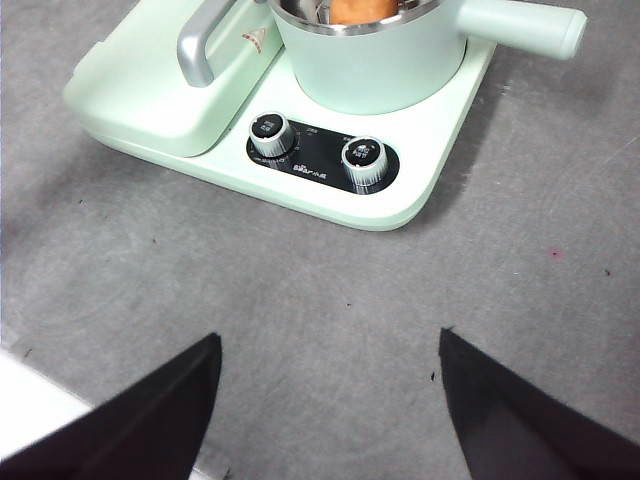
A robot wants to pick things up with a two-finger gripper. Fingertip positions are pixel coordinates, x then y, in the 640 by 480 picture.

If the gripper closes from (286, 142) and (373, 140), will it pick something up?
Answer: No

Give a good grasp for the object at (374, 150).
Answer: [[330, 173], [401, 159]]

